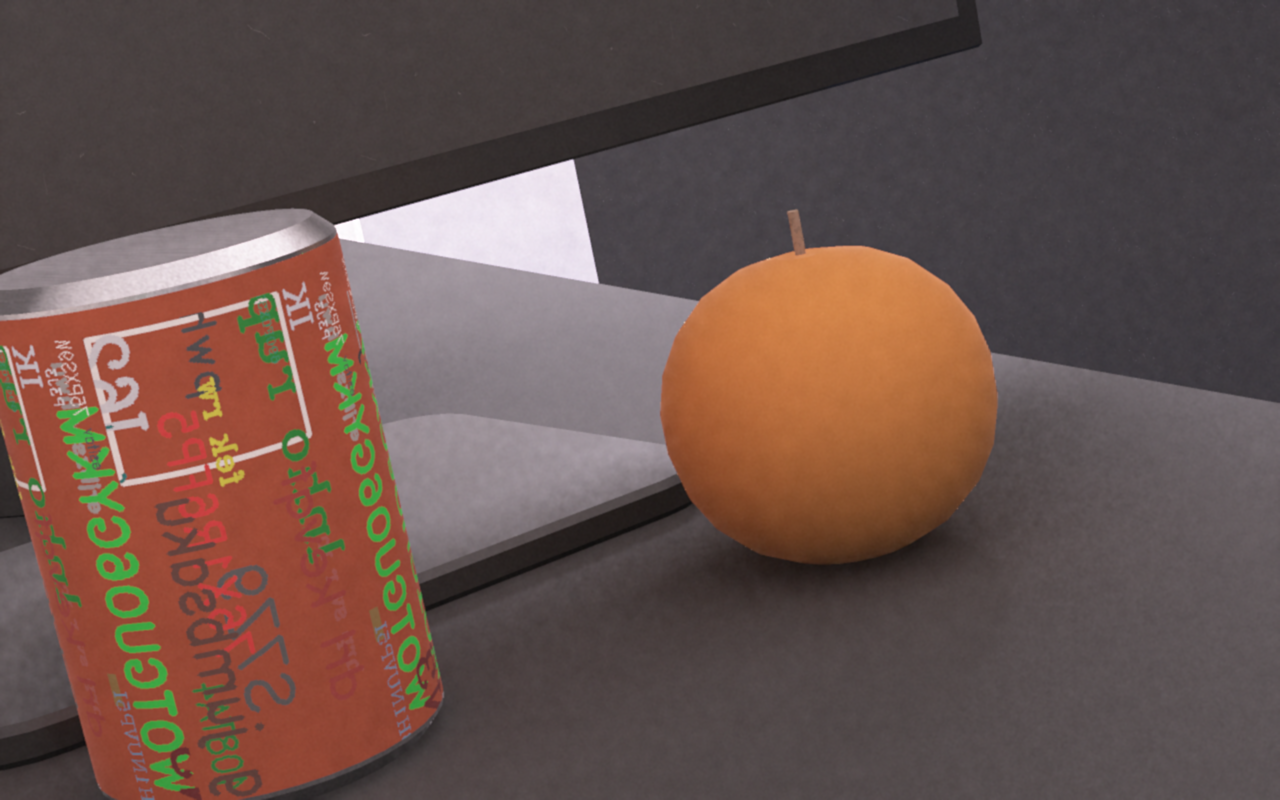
Q: Estimate the distance that separates the surface at [264, 355] and the can at [216, 510]. Use inches.
A: Roughly 1.2 inches.
Q: How far is the can at [216, 510] from me, looking through this camera (inches)?
A: About 16.6 inches from the camera.
Q: How far is the surface at [956, 238] from where the picture was taken (inches)?
A: The camera is 48.4 inches from the surface at [956, 238].
Q: In terms of distance to the camera, which is greater: the surface at [54, 663] or the surface at [264, 355]?
A: The surface at [54, 663] is the more distant one.
Q: If I'm looking through this camera, how far away is the surface at [194, 322] (inches)?
A: The depth is 16.3 inches.
